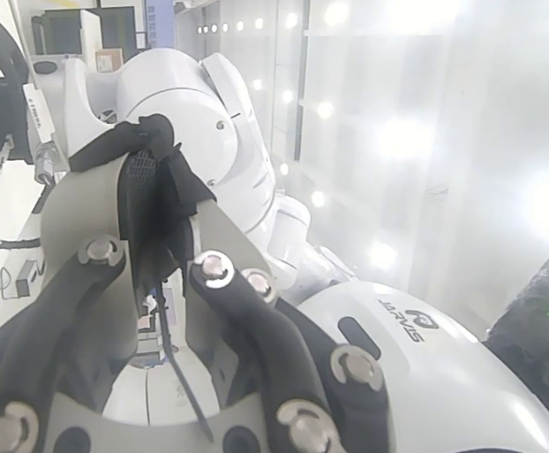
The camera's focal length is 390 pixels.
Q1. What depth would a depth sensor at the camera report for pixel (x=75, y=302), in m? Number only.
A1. 0.08

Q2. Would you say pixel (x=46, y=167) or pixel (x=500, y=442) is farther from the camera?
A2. pixel (x=500, y=442)

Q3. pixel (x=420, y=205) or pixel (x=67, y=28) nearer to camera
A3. pixel (x=67, y=28)

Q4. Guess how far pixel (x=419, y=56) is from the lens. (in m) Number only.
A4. 4.86

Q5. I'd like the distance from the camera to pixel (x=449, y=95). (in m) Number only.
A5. 4.72

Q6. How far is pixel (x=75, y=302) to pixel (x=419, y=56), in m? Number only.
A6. 5.43

